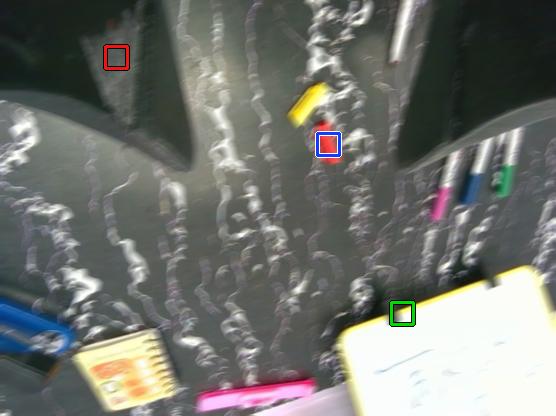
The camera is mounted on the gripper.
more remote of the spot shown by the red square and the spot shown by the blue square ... the spot shown by the blue square
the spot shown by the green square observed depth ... 43.3 cm
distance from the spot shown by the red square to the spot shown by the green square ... 44.0 cm
